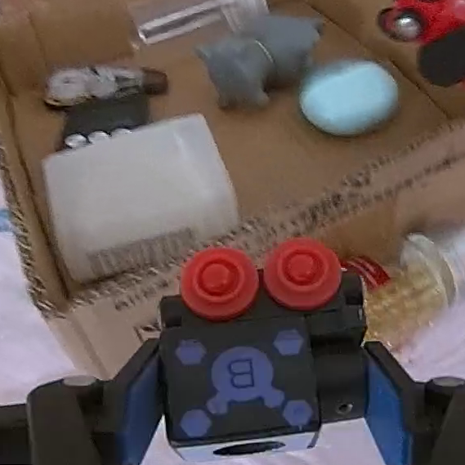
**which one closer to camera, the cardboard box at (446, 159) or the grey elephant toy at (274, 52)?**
cardboard box

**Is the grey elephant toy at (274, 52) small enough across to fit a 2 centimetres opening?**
No.

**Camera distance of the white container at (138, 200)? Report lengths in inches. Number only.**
10.4

